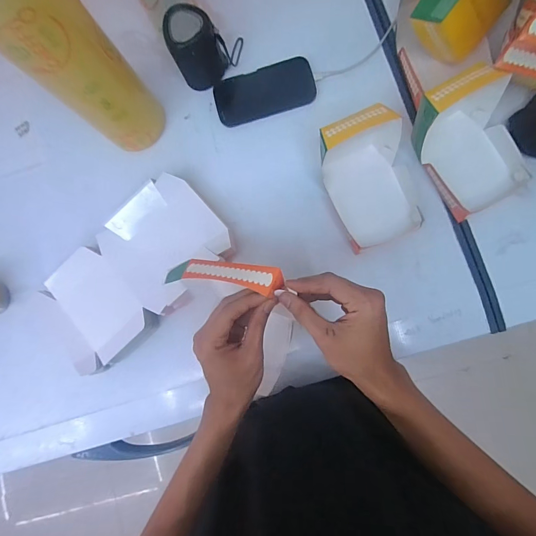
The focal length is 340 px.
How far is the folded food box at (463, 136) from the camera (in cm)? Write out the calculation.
Endpoints: (444, 82), (507, 196)
Real size ≈ 18.5 cm
Size in the image = sqrt((507 - 444)^2 + (196 - 82)^2) = 130 px
Depth = focal length * real size / size in the image = 340 * 18.5 / 130 = 48.4 cm
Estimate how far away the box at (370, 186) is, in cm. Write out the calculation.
Endpoints: (354, 113), (381, 243)
Real size ≈ 19.4 cm
Size in the image = sqrt((381 - 354)^2 + (243 - 113)^2) = 133 px
Depth = focal length * real size / size in the image = 340 * 19.4 / 133 = 49.6 cm
